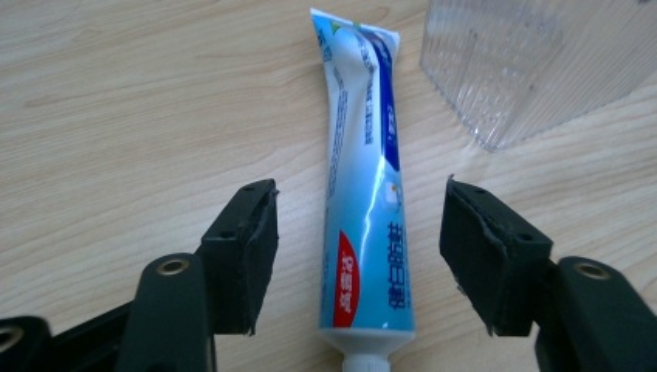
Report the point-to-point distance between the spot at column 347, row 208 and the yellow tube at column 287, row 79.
Not in this picture
Could you tell me how far apart the spot at column 130, row 64 and the spot at column 558, row 120 really are?
10.8 in
Can you measure the spot at column 505, row 220 to the spot at column 333, row 237?
2.9 in
Estimate the camera's range to the tube.
5.3 in
